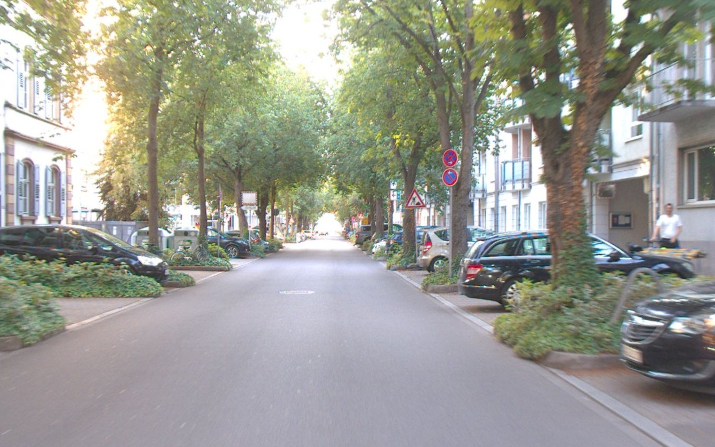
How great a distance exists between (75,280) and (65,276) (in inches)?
12.2

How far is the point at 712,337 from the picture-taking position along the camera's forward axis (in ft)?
23.5

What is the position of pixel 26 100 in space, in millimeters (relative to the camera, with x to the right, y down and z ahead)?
(-11906, -4229, 30963)

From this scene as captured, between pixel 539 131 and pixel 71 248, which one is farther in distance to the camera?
pixel 71 248

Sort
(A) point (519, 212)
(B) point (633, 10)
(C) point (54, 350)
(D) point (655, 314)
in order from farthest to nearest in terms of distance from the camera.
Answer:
1. (A) point (519, 212)
2. (C) point (54, 350)
3. (B) point (633, 10)
4. (D) point (655, 314)

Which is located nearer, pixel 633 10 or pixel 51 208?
pixel 633 10

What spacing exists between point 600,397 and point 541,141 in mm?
4283

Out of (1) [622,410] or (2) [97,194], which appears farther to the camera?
(2) [97,194]

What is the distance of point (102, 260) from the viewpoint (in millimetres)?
21347

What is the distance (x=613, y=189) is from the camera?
2935 centimetres

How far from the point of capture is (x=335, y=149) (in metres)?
46.3

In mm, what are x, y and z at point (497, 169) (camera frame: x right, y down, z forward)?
(7597, -2789, 46964)

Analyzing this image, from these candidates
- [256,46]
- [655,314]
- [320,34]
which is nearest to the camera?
[655,314]

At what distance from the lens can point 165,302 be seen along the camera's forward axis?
1897 cm

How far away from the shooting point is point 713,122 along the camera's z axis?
68.0 feet

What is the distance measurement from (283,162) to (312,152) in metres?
8.64

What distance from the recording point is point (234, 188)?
55.1 m

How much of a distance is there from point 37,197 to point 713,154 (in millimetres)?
22742

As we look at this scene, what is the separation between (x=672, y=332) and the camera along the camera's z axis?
7.56 m

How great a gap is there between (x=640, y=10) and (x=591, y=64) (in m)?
0.88

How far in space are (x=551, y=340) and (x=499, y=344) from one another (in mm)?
1631

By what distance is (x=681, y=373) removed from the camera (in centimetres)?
741

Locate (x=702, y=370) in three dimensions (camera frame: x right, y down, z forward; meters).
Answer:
(2.93, 1.19, 7.32)
